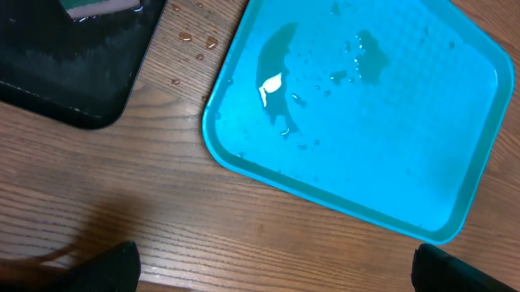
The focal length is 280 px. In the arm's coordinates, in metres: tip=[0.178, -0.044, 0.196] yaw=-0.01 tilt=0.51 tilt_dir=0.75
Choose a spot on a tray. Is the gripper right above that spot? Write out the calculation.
Tray: pixel (360, 98)
Spot straight below the gripper: (197, 167)
Gap right in the image ≈ 0.193 m
Gap up in the image ≈ 0.077 m
Image right, in the arm's axes = (cos(yaw), sin(yaw)) = (cos(-0.01), sin(-0.01)) = (1.000, -0.010)
Image up, in the arm's axes = (-sin(yaw), cos(yaw)) = (0.010, 1.000)
Move = gap right × image right + gap up × image up = 0.193 × (1.000, -0.010) + 0.077 × (0.010, 1.000) = (0.194, 0.075) m
New position = tip + move = (0.178, -0.044) + (0.194, 0.075) = (0.372, 0.031) m
Distance to move = √(0.194² + 0.075²) = 0.208 m
Lined up (within 0.02 m)? 0.208 ≥ 0.02, so no
